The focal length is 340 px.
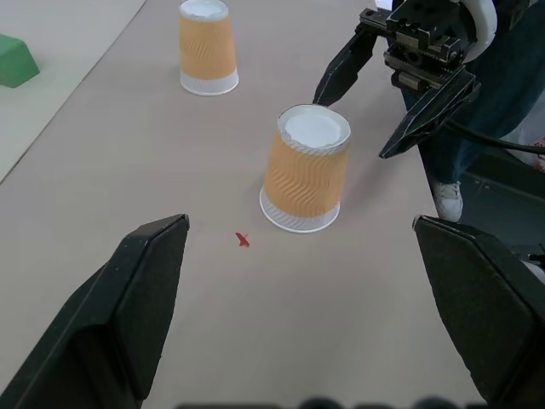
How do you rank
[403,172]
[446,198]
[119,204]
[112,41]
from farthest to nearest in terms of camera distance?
[446,198] > [112,41] > [403,172] > [119,204]

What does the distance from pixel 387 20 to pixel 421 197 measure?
163 millimetres

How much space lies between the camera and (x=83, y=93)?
38.9 centimetres

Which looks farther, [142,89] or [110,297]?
[142,89]

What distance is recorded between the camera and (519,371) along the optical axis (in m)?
0.062

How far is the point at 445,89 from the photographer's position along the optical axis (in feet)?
0.708

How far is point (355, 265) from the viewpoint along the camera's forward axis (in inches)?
10.71

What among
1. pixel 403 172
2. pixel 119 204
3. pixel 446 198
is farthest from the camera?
pixel 446 198

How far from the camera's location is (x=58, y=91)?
0.388 meters

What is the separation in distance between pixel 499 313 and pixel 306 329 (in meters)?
0.184

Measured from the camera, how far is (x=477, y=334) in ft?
0.239

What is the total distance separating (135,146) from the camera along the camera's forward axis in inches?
13.35

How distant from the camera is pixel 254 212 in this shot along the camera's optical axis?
298 millimetres

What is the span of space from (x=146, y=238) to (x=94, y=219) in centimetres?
23.9

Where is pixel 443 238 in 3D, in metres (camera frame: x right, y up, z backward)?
(0.044, -0.009, -0.087)

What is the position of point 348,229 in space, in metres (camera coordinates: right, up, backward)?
(0.065, -0.022, -0.294)

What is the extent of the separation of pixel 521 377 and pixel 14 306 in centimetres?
28.7

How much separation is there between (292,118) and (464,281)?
192 mm

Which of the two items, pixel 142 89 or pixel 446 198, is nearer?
pixel 142 89

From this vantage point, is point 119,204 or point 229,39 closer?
point 119,204

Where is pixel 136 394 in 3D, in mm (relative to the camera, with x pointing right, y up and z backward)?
(-28, -39, -68)

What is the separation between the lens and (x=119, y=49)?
1.494 ft

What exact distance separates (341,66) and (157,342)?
0.838ft
